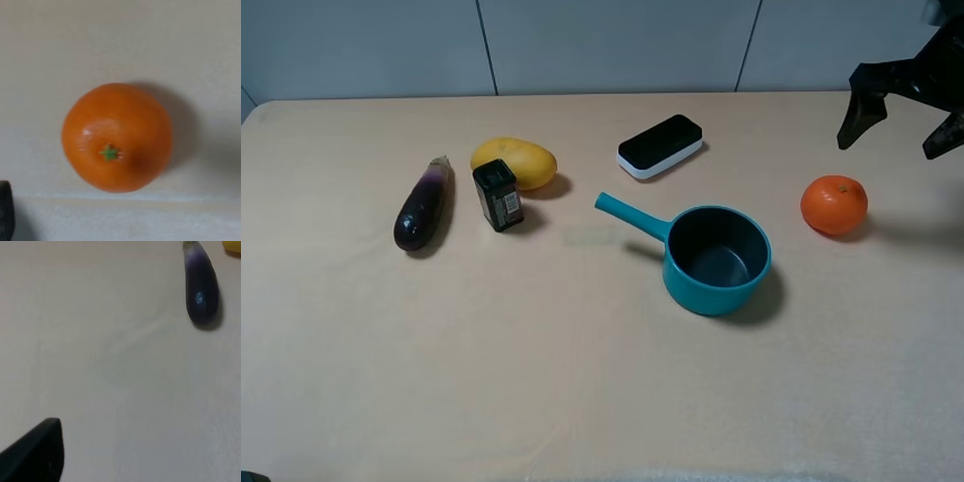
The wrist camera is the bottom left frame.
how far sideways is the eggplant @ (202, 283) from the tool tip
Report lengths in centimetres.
From here, 9.2 cm to the right.

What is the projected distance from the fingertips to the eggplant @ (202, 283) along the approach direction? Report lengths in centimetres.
Around 32.9 cm to go.

